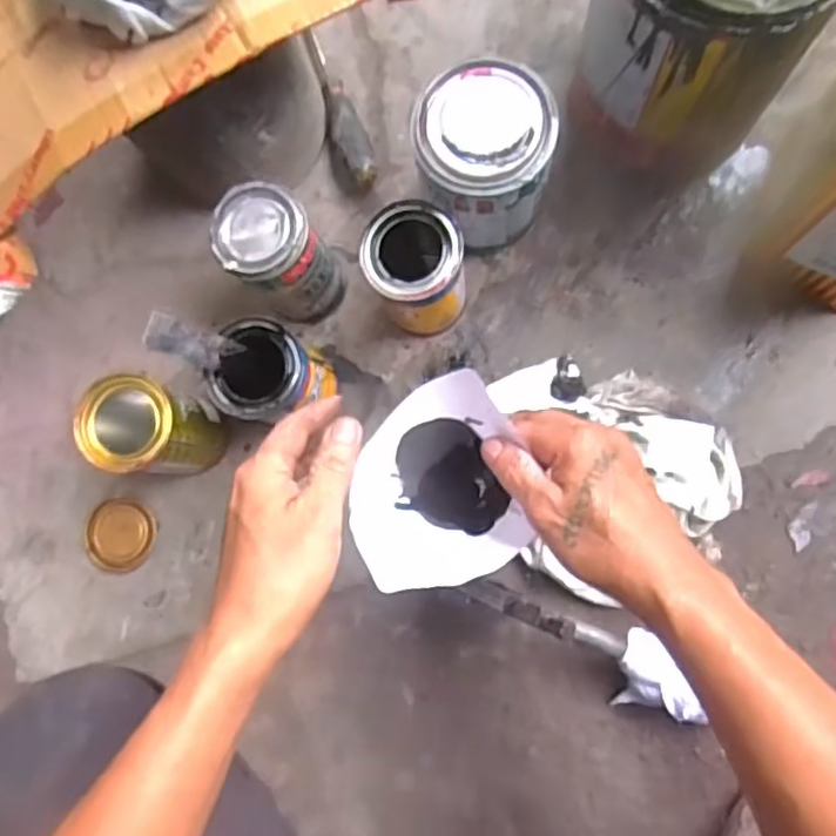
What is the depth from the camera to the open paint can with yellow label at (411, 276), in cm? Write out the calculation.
Edges: (413, 199), (414, 335)
Physical span across the line of sight ≈ 10.9 cm
Apparent span = √((414 - 413)² + (335 - 199)²) = 136 px
Focal length ≈ 720 px
Depth = focal length · physical span / apparent span = 720 · 10.9 / 136 = 57.7 cm
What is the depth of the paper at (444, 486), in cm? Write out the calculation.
Edges: (452, 371), (452, 587)
Physical span across the line of sight ≈ 13.5 cm
Apparent span = 587 - 371 = 216 px
Depth = focal length · physical span / apparent span = 720 · 13.5 / 216 = 45.0 cm
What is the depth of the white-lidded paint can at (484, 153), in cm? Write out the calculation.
Edges: (484, 57), (484, 250)
Physical span across the line of sight ≈ 15.5 cm
Apparent span = 250 - 57 = 193 px
Depth = focal length · physical span / apparent span = 720 · 15.5 / 193 = 57.8 cm
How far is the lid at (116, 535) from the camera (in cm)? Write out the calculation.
Edges: (121, 497), (121, 573)
Physical span across the line of sight ≈ 6.8 cm
Apparent span = 573 - 497 = 76 px
Depth = focal length · physical span / apparent span = 720 · 6.8 / 76 = 64.4 cm
